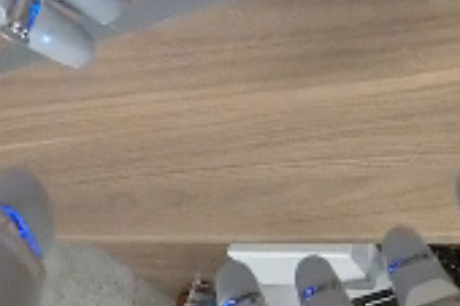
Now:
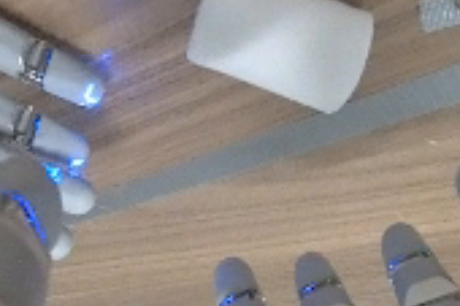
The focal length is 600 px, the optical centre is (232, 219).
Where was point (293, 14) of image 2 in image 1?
out of view
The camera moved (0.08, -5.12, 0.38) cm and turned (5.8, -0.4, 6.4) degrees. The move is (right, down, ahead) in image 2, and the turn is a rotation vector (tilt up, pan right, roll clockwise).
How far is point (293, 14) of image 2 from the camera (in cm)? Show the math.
Same point in image 1: out of view, so can't triangulate
Estimated depth ≈ 18.2 cm
